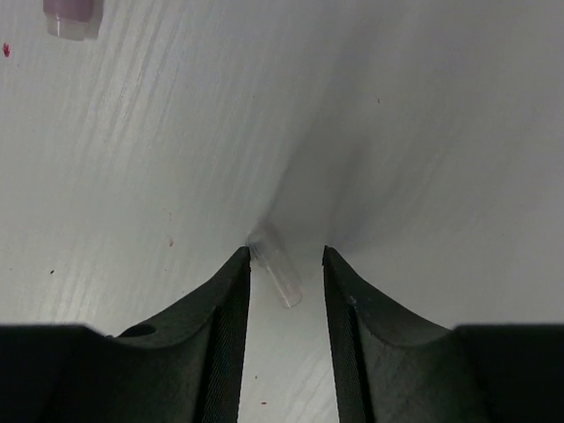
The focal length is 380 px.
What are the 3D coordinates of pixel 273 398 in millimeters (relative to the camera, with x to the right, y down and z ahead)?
(-4, 92, 190)

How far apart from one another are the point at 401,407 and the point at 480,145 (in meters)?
0.109

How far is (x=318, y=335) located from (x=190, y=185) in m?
0.088

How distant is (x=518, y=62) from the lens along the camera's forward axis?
0.122 m

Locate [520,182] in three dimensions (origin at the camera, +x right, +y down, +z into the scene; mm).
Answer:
(89, -11, 140)

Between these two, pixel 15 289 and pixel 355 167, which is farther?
pixel 15 289

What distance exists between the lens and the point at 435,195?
0.467 feet

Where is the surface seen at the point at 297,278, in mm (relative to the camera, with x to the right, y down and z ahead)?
(7, 27, 158)

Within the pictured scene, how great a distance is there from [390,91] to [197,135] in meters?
0.067

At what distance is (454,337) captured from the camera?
37mm

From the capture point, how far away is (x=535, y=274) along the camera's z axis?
158mm

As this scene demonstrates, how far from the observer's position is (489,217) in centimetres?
14.6

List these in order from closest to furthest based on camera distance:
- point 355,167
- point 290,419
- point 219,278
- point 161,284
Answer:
point 219,278 < point 355,167 < point 161,284 < point 290,419

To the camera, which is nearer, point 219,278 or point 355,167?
point 219,278

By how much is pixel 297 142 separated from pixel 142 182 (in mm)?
58

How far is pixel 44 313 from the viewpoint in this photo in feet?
0.545

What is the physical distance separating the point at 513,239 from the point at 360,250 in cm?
6.2

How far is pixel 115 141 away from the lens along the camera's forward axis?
0.133m

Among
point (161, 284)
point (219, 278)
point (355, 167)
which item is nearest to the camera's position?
point (219, 278)

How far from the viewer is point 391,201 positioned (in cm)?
14.3

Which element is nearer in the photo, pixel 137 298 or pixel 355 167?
pixel 355 167

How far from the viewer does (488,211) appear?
14.5 cm

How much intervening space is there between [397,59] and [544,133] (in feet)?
0.199
